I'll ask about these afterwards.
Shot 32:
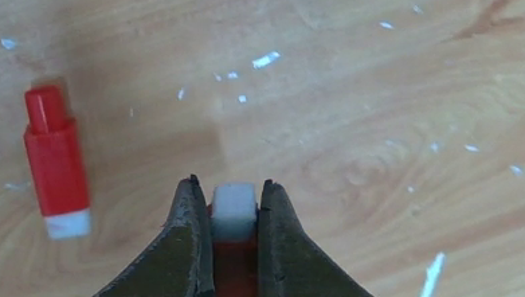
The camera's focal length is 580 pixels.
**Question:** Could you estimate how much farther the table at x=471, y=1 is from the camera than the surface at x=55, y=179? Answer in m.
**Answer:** 0.028 m

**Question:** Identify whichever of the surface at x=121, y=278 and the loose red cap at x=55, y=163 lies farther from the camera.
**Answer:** The loose red cap at x=55, y=163

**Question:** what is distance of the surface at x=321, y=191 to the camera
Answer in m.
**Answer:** 0.187 m

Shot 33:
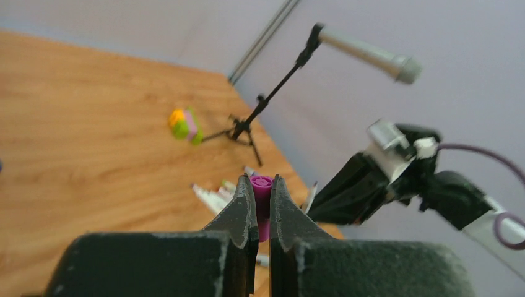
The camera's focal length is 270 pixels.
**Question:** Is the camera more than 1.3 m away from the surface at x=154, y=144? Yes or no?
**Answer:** No

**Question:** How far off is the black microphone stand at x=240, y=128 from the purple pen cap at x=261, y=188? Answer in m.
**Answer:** 0.587 m

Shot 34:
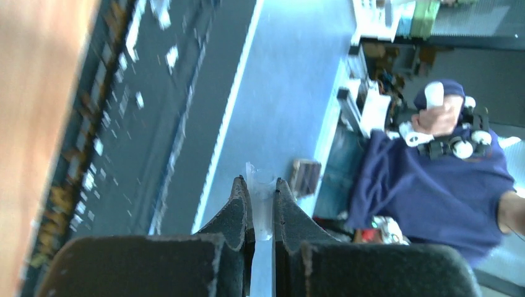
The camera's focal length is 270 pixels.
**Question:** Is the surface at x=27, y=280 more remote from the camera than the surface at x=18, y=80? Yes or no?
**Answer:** Yes

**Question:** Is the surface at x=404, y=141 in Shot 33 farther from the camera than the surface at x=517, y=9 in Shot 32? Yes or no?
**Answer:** Yes

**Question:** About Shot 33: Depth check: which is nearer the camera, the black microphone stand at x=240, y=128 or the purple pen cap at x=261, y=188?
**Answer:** The purple pen cap

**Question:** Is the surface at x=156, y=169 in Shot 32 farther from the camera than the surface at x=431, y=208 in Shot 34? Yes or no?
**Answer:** No

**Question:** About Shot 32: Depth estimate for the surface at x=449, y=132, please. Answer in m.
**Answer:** 0.193 m

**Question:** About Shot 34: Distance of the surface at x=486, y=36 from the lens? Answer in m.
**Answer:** 3.177 m

